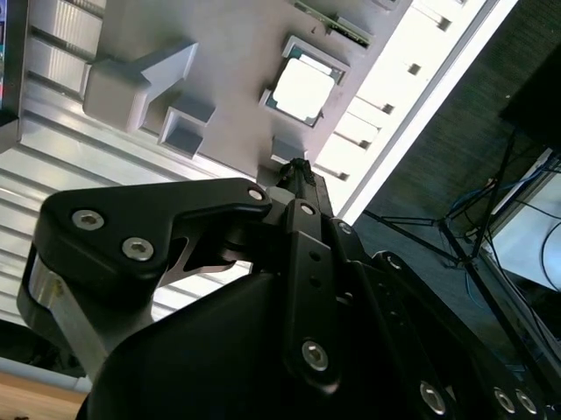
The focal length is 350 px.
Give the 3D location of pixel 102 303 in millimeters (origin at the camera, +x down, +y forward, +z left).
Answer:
(21, 74, 38)

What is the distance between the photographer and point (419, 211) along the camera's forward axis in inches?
53.83

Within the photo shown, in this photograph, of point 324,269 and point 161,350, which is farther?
point 324,269

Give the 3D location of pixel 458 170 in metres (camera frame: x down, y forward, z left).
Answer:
(-0.137, 1.267, -0.656)

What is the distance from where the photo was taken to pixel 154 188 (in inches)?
3.81

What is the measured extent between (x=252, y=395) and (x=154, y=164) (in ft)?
1.091

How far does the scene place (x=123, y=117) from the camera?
0.602 ft

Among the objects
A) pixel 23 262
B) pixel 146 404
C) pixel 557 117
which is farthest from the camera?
pixel 557 117

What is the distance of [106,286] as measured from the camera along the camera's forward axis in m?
0.071

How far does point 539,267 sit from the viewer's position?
52.13 inches

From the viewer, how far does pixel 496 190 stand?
108.9 cm

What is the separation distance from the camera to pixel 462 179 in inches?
50.68

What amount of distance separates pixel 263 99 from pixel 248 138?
1.84 inches

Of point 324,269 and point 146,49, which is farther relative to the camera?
point 146,49

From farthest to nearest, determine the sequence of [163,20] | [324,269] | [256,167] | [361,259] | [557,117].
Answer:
[557,117], [256,167], [163,20], [361,259], [324,269]

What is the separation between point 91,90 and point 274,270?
143 millimetres

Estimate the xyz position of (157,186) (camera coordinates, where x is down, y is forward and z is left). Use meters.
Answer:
(-0.006, 0.098, 0.034)

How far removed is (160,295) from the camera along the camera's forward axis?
0.457 m

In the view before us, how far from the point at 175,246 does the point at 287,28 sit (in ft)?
0.806

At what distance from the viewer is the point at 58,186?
374 mm

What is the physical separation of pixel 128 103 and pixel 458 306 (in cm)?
179.7

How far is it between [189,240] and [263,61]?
24.0 cm

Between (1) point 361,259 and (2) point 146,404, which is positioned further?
(1) point 361,259
